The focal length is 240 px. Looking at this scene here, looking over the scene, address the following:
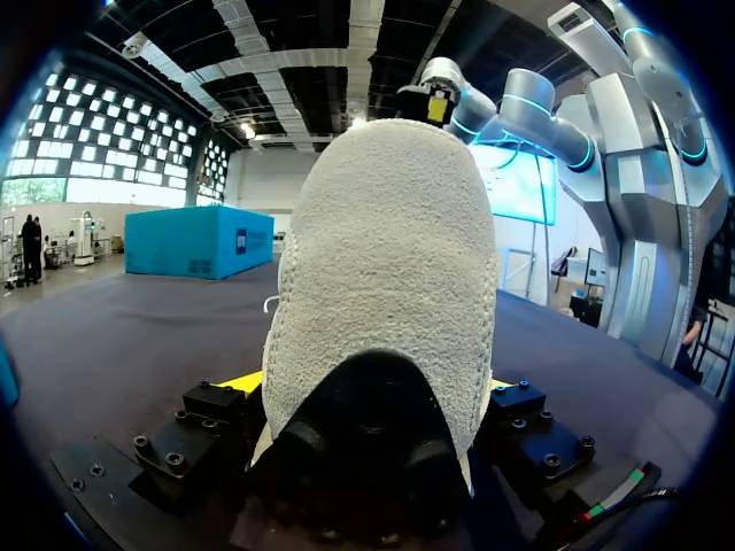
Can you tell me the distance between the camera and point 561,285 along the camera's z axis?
88.43 inches

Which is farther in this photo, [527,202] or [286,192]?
[286,192]

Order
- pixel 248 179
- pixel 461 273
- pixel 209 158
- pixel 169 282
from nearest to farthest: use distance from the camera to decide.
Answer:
pixel 461 273, pixel 169 282, pixel 209 158, pixel 248 179

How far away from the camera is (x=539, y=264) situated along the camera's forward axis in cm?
272.2

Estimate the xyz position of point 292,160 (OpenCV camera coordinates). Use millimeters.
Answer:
(-2054, -3408, 6010)

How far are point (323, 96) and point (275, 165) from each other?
2577 mm

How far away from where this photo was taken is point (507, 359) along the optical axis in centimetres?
18.7

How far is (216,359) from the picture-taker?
0.489 feet

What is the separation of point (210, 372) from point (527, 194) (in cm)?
229.9

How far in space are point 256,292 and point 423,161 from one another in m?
0.34

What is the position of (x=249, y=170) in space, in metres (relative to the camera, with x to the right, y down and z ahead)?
(-3.274, -3.143, 5.813)

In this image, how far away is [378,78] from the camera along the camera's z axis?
374.4 centimetres

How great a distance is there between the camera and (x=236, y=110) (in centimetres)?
405.7

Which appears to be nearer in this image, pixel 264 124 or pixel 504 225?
pixel 504 225

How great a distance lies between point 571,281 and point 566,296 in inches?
7.31

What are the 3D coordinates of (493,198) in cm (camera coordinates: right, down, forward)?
(109.3, -71.2, 178.5)

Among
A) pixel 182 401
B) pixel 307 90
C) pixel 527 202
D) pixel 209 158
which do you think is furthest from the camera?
pixel 209 158

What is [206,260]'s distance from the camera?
0.38 m

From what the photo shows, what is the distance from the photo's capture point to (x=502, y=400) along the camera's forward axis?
6.2 centimetres

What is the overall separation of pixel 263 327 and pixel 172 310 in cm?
12.8

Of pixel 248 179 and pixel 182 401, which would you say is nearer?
pixel 182 401

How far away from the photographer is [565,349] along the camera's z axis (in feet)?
0.66

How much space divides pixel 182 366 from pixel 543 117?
2.307 ft
